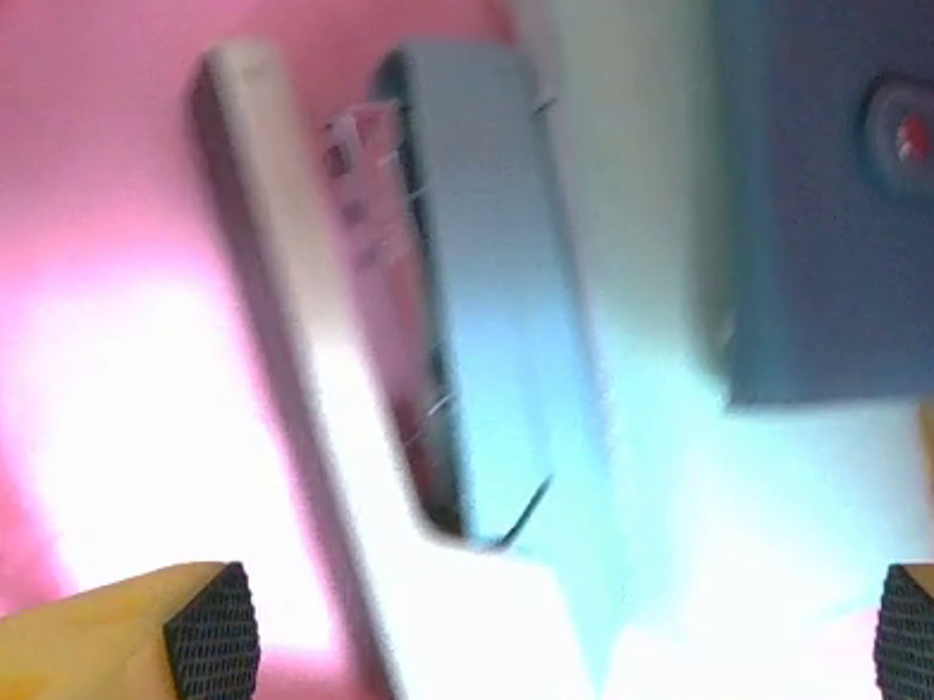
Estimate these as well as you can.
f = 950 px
The bag seen at <56, 285> is where the blue snap wallet seen at <868, 142> has to end up. Which way does it move, left or right?
left
To land on the bag seen at <56, 285>, should the blue snap wallet seen at <868, 142> move up or down on screen?
down
